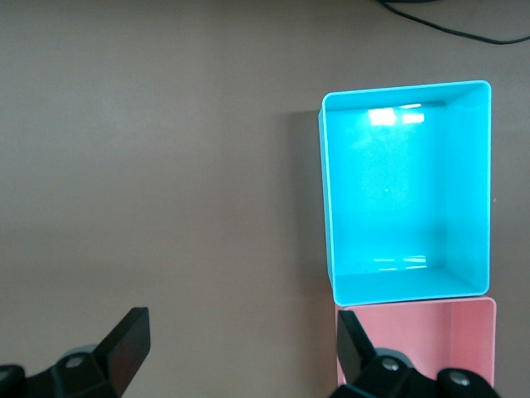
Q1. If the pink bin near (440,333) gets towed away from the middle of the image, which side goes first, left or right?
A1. right

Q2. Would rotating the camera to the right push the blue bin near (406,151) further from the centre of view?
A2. no

